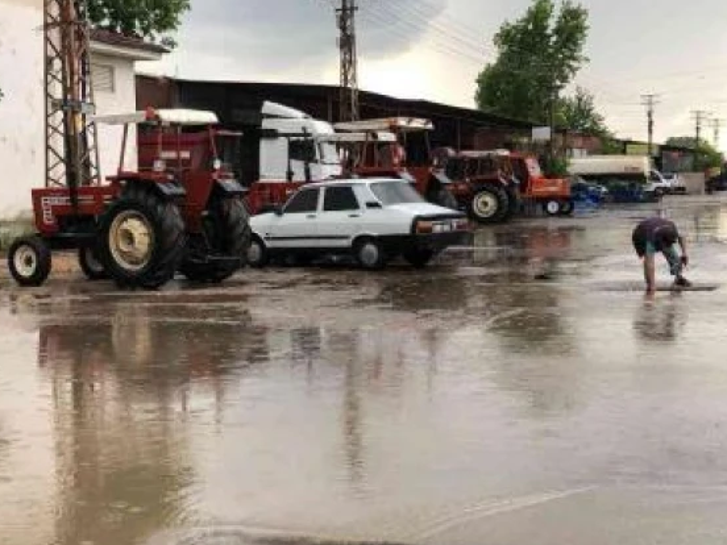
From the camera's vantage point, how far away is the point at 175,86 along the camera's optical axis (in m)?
37.2

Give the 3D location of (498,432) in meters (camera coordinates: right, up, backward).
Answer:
(0.84, -1.00, -7.41)

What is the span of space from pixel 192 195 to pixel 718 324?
922 centimetres

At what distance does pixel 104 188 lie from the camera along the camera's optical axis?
19.0 meters

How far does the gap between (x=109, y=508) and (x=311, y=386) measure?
3.53 meters

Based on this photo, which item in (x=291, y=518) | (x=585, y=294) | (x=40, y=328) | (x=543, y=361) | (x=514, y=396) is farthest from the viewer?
(x=585, y=294)

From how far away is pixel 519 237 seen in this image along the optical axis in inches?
1259

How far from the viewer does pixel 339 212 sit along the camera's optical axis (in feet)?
71.9

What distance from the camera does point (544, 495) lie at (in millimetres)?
5926

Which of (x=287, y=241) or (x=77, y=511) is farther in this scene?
(x=287, y=241)

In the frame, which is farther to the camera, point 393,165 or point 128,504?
point 393,165

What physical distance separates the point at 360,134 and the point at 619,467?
2270 centimetres

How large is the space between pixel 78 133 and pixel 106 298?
25.6ft

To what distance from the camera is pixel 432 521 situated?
549 cm

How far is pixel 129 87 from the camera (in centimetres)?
3204

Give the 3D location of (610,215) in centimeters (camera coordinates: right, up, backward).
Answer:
(989, 229, -4836)

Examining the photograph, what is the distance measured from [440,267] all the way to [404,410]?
13.8m

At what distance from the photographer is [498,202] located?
39.9m

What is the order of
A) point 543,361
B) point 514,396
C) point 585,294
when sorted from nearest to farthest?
1. point 514,396
2. point 543,361
3. point 585,294

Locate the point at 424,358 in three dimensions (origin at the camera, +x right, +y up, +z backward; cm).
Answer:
(54, -77, -1057)

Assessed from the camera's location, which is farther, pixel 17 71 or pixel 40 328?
pixel 17 71

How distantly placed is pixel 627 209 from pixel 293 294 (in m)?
40.5

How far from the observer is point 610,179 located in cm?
7137
